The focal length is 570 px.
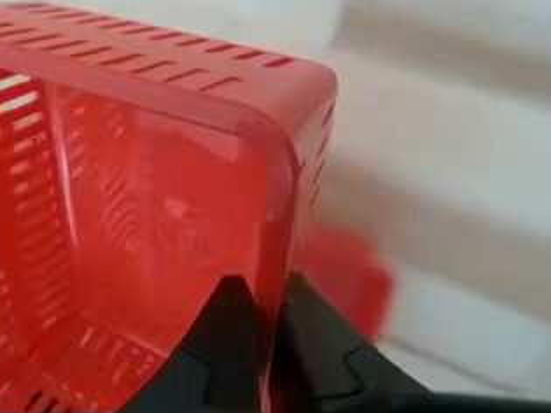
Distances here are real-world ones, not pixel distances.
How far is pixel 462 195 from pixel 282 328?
22.1 cm

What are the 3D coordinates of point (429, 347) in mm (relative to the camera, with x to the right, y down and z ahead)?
(79, 74, 314)

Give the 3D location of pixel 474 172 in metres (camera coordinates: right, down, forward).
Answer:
(0.091, -0.016, 0.282)

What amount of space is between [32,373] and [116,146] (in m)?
0.08

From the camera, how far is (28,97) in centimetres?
15.8

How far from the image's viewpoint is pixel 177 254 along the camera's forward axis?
0.17 meters

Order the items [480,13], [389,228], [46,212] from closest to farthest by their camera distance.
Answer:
[46,212] → [480,13] → [389,228]

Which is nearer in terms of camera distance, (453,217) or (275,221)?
(275,221)

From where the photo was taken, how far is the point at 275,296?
0.09 m

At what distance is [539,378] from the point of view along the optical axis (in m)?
0.30

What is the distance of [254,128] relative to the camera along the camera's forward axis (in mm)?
77

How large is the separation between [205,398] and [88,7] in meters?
0.29

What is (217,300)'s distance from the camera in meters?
0.09

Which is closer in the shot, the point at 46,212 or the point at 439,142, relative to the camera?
the point at 46,212

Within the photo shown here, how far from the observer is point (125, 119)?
0.16 m

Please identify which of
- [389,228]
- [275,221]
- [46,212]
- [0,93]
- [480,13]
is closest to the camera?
[275,221]

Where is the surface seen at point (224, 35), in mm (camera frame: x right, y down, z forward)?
(-27, -87, 288)

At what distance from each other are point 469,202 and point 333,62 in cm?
9.3

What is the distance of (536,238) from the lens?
284mm

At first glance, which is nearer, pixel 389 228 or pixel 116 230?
pixel 116 230

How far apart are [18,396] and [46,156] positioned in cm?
7.8

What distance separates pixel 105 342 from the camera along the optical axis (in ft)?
0.63

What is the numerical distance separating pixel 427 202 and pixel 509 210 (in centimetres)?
3.6
